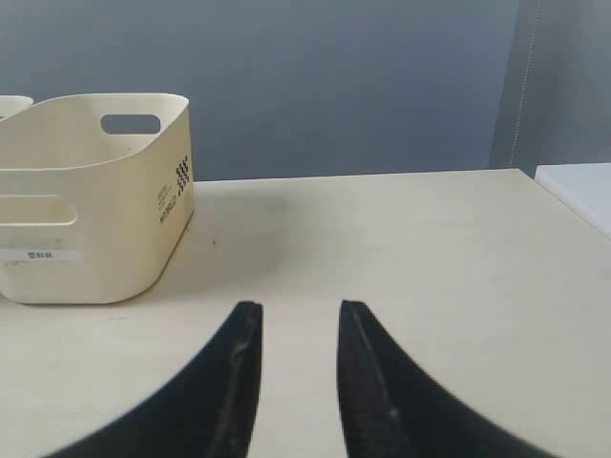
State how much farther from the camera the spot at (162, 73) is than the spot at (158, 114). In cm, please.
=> 28.1 centimeters
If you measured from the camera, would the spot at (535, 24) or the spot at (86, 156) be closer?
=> the spot at (86, 156)
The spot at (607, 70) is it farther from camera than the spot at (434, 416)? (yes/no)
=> yes
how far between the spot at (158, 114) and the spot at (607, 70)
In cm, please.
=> 76.4 centimeters
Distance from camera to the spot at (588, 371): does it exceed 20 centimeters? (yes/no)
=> yes
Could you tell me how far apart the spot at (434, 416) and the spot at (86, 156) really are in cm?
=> 64.1 centimeters
